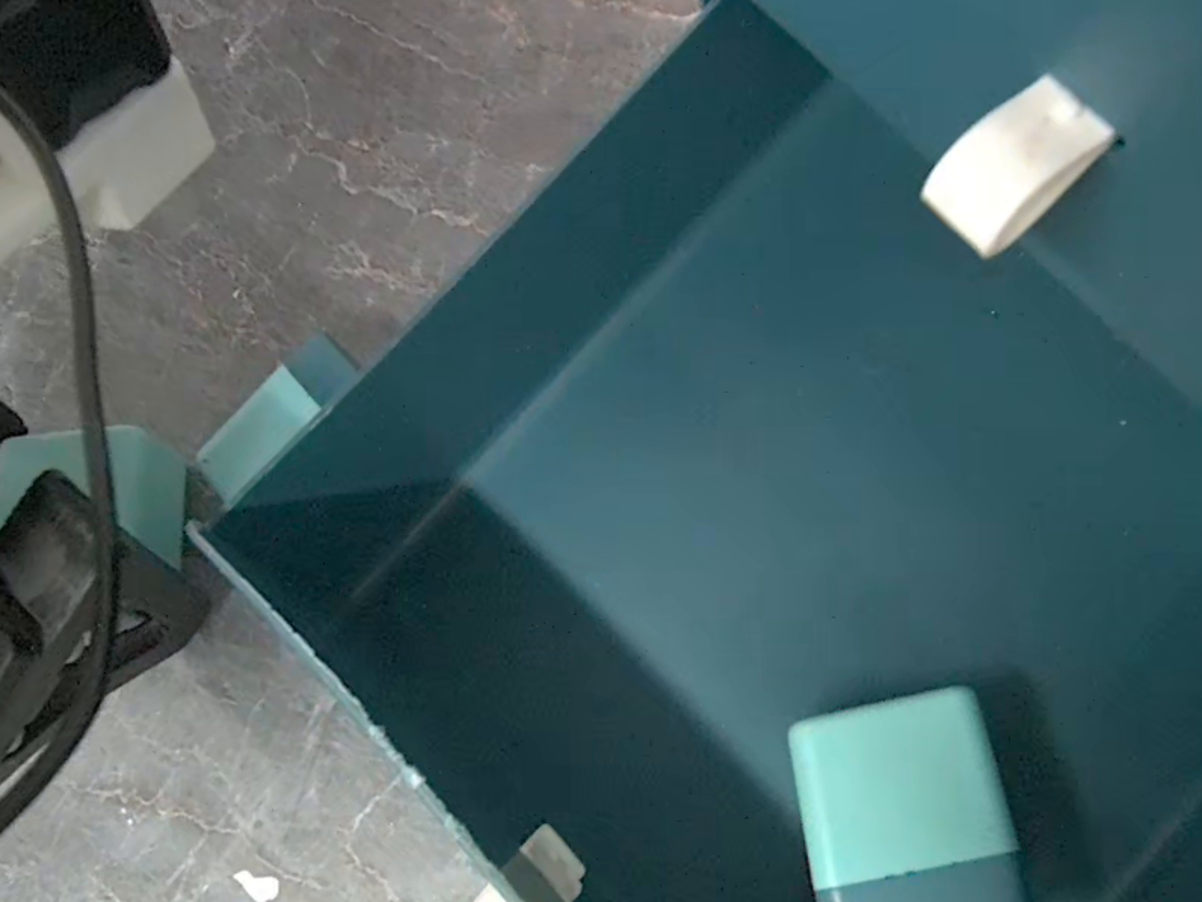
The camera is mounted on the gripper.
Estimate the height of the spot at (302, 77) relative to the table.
0 mm.

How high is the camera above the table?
244 mm.

